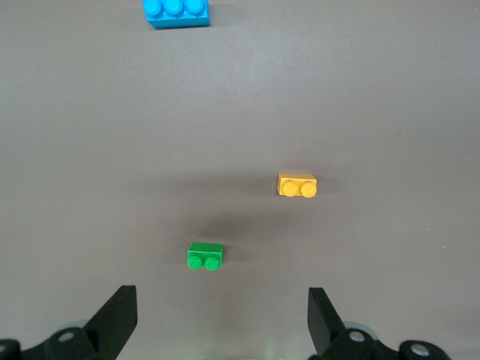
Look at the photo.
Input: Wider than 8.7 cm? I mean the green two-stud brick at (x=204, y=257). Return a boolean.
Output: false
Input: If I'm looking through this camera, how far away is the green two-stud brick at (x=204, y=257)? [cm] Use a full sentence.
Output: The depth of the green two-stud brick at (x=204, y=257) is 53.1 cm.
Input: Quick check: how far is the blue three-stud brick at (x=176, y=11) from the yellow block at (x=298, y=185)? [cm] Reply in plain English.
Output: Straight-line distance, the blue three-stud brick at (x=176, y=11) to the yellow block: 32.7 cm.
